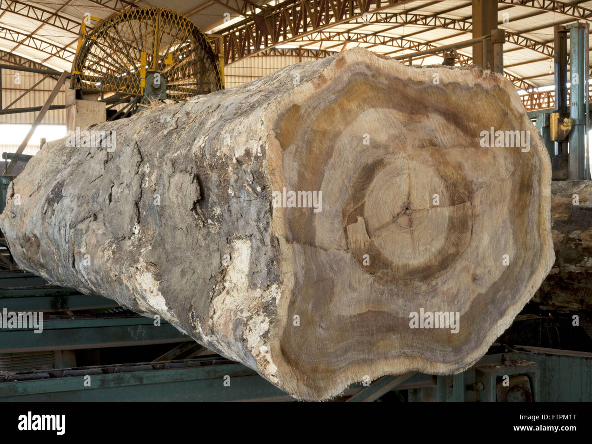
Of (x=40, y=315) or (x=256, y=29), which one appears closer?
(x=40, y=315)

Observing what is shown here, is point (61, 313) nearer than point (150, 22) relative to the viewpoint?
Yes

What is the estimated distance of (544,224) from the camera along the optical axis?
221cm

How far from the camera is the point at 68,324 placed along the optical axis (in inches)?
116

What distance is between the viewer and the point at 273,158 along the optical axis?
159 cm

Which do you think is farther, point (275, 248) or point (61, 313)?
point (61, 313)

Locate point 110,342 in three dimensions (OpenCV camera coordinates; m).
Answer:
(-0.99, 0.64, 3.03)

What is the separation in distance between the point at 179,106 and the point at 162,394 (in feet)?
3.93

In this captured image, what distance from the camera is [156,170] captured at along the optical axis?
2.21 m

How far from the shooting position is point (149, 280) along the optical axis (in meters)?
2.20

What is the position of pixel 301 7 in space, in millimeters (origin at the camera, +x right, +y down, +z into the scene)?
(121, -4658, 12312)

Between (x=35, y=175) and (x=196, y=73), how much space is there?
257 centimetres

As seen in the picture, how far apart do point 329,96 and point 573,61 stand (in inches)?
111

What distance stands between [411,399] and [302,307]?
3.56ft

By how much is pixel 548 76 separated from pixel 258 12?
12826mm

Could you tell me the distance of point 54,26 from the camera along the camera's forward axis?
16.9m

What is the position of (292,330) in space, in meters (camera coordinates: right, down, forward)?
(-0.01, 0.32, 1.68)

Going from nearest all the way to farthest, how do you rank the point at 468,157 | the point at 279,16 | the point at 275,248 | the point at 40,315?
the point at 275,248
the point at 468,157
the point at 40,315
the point at 279,16

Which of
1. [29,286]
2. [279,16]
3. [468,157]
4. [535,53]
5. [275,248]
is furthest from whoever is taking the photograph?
[535,53]

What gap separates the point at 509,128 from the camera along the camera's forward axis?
2.11m

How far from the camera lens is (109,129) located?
9.81 ft

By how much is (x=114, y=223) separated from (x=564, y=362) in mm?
2096

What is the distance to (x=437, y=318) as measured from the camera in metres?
1.97
